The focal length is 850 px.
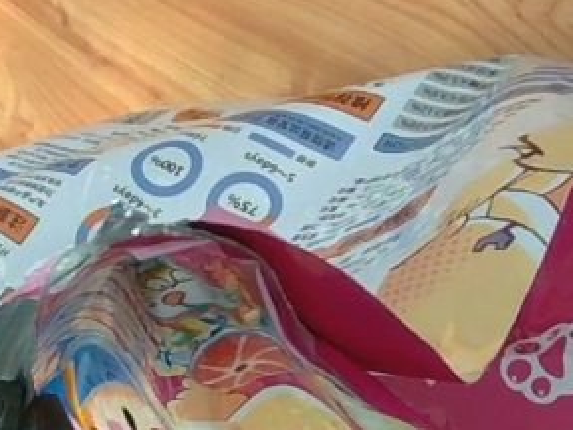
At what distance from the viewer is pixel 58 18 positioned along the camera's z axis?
58.3cm

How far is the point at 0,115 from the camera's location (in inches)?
24.44

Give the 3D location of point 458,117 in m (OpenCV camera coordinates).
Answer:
(0.049, -0.028, 0.279)

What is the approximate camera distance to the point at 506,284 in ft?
0.549

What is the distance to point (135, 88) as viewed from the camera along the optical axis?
53.0 cm

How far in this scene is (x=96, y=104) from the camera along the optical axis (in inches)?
21.75

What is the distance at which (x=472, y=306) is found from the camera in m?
0.165

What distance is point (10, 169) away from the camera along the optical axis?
0.327 meters

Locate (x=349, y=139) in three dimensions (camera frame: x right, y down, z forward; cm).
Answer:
(1.9, -2.4, 29.8)

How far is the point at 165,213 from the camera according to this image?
27.8 centimetres

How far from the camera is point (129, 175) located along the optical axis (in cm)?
28.5
